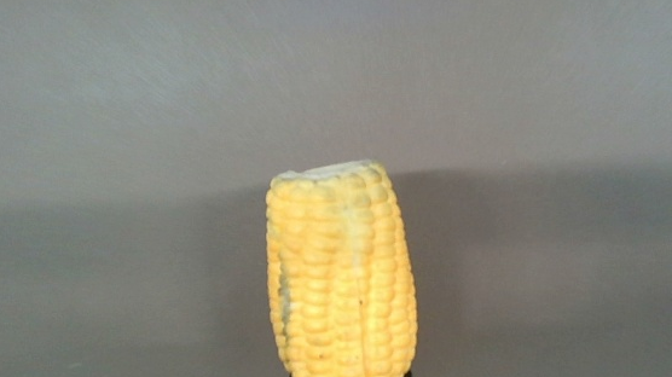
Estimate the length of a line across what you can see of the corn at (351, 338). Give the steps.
Physical size ≈ 4.0 cm
Endpoints: (277, 346), (415, 333)
Size in pixels = √((415 - 277)² + (346 - 333)²) = 139 px
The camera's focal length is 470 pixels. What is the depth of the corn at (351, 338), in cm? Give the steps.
Distance = focal length · physical size / size in pixels = 470 · 4.0 / 139 = 13.5 cm
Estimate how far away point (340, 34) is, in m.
0.184
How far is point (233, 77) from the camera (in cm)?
18.9
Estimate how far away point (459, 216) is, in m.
0.199
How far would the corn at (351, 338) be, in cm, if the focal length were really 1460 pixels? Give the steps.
Distance = focal length · physical size / size in pixels = 1460 · 4.0 / 139 = 42.0 cm
